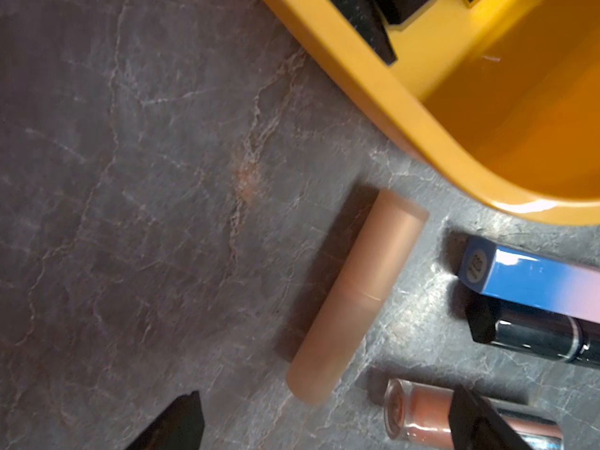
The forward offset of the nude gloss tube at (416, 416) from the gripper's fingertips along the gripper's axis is 2.2 centimeters.
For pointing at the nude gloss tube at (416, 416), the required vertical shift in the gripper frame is down.
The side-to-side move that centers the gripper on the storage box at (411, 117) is 1.6 centimeters to the right.
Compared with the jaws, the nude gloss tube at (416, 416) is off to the right.
